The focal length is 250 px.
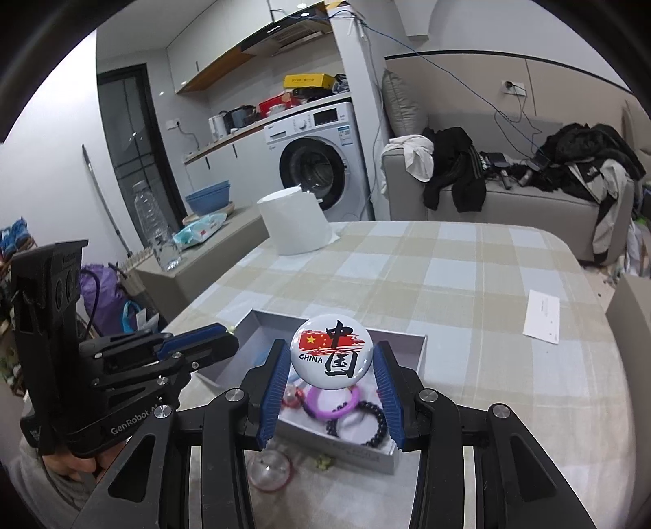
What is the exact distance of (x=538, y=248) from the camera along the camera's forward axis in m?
0.330

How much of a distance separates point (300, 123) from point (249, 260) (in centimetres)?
112.1

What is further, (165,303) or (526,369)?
(165,303)

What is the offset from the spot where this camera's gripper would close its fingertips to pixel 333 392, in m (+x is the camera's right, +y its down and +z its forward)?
(-0.001, 0.069, 0.094)

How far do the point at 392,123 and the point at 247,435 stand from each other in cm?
149.6

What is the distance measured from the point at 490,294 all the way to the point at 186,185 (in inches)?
99.58

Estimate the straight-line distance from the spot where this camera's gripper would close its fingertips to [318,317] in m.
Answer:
0.020

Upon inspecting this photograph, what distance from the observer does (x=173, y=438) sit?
0.053 m

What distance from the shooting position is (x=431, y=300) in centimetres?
30.3

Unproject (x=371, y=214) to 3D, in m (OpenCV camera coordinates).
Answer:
(0.229, -0.406, 1.454)

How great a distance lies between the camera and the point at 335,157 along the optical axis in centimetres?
123.7

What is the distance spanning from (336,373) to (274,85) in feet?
7.678

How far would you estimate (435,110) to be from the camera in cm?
125.0

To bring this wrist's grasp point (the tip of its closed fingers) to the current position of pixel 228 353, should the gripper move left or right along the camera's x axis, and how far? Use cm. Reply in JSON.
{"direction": "left", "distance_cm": 7.6}

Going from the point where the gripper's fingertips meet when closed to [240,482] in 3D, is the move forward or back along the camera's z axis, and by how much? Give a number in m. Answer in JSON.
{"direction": "back", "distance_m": 0.086}

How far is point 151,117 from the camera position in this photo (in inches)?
56.35

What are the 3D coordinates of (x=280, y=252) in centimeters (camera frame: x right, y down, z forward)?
(-10.9, -6.1, 51.0)

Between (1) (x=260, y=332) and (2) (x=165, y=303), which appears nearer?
(1) (x=260, y=332)

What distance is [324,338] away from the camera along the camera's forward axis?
125 millimetres

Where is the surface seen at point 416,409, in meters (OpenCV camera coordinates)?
(0.027, 0.042, 0.071)

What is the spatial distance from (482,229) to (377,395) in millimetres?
390

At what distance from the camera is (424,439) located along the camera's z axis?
0.199 feet

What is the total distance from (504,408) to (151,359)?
217 mm

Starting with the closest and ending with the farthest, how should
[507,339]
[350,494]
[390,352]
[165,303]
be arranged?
[390,352] → [350,494] → [507,339] → [165,303]

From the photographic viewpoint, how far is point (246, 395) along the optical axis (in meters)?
0.074

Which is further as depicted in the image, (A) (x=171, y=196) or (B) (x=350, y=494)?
(A) (x=171, y=196)

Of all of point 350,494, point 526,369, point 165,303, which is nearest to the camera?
point 350,494
